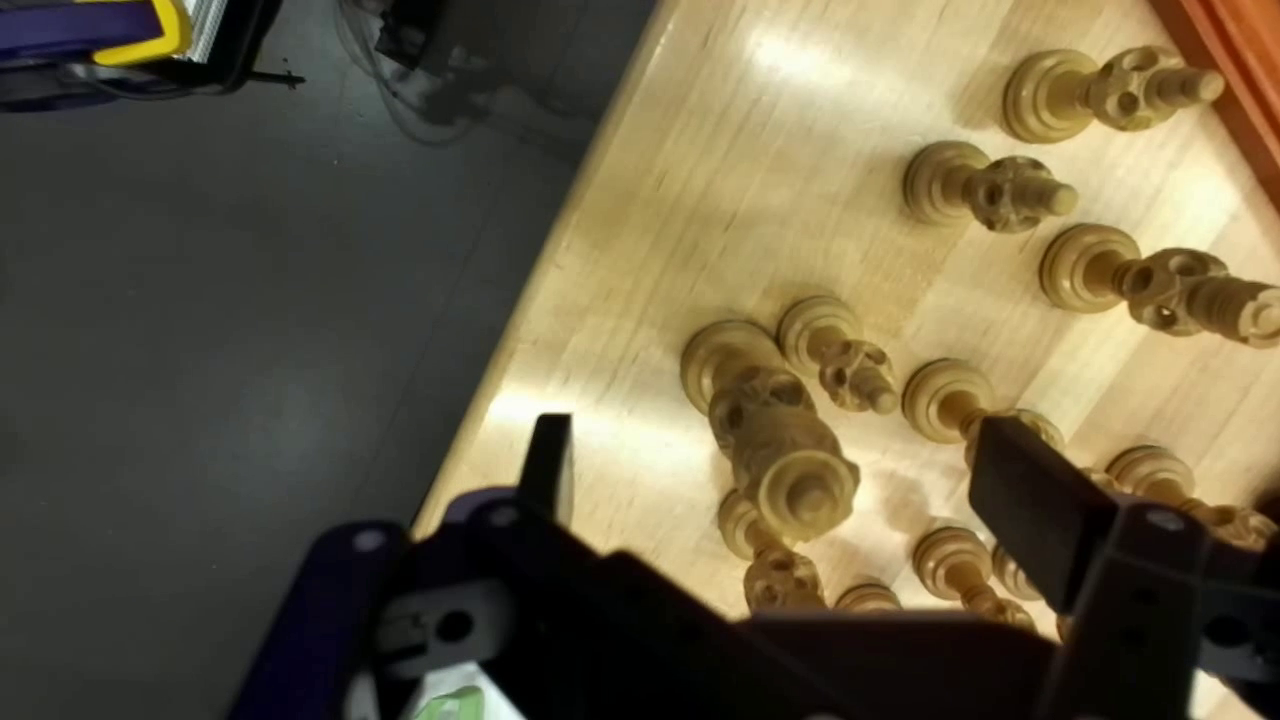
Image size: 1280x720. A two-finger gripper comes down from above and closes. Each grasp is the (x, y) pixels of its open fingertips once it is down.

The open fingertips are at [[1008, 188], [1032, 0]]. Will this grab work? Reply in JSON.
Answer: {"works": false, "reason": "misses"}

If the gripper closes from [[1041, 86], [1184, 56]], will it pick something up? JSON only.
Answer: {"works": true}

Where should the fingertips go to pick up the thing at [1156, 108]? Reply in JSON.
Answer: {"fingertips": [[1078, 150], [1154, 25]]}

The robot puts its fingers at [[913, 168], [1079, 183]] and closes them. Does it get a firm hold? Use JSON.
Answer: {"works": true}

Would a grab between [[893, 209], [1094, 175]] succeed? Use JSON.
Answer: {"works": true}

